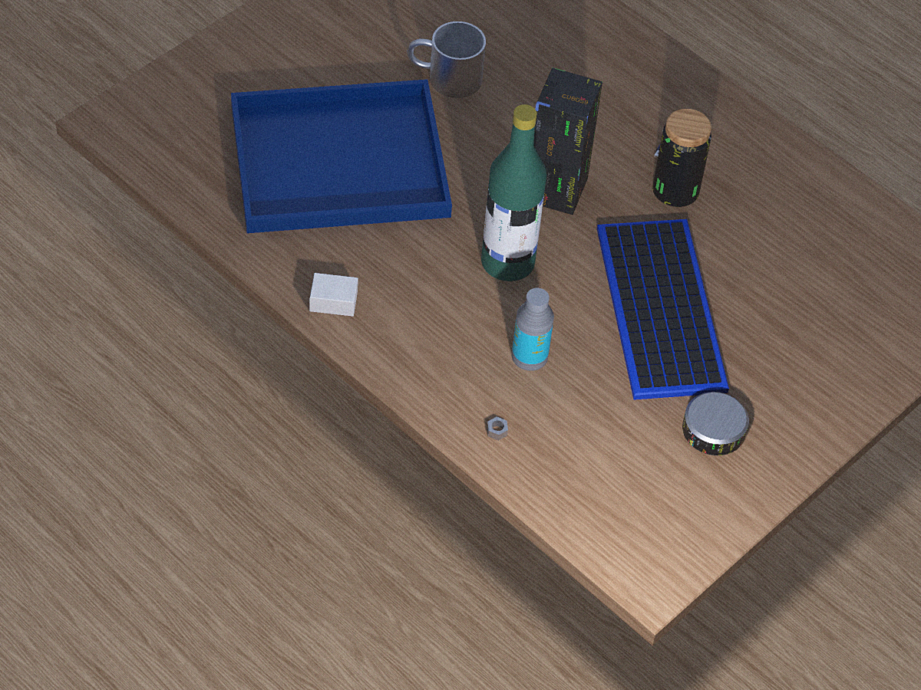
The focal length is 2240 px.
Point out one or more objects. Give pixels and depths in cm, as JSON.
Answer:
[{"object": "jar", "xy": [682, 157], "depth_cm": 313.1}, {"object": "mug", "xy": [453, 58], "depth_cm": 326.4}]

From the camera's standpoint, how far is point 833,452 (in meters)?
2.974

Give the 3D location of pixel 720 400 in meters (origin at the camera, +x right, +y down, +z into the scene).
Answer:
(0.345, 0.074, 2.972)

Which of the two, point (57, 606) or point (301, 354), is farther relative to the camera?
point (301, 354)

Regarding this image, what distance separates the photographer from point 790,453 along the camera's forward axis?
2969 millimetres

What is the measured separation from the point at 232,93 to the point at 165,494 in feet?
2.381

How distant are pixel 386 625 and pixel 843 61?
60.59 inches

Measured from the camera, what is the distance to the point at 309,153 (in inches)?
127.55

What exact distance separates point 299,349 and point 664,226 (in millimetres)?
881

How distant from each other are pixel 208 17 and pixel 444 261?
4.439ft

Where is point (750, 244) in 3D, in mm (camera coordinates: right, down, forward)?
(413, -144, 3187)

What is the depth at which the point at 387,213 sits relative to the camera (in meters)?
3.157

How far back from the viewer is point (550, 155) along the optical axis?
3119 mm

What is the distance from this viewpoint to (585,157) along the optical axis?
10.313ft

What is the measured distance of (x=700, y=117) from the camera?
3.135 m

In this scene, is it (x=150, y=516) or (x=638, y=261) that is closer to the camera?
(x=638, y=261)

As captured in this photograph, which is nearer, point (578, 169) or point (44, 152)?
point (578, 169)

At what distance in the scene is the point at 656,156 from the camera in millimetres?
3271
